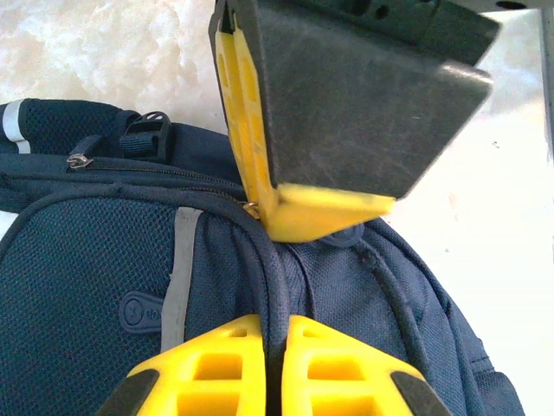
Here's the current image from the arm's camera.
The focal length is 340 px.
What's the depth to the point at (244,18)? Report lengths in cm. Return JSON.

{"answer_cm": 7.3}

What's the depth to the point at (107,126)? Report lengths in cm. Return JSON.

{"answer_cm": 21.4}

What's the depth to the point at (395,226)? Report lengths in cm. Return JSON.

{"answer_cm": 22.5}

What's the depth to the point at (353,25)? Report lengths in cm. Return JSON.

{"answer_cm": 7.0}

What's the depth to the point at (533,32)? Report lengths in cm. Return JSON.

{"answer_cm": 25.2}

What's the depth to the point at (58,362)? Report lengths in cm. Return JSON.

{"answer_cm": 11.3}

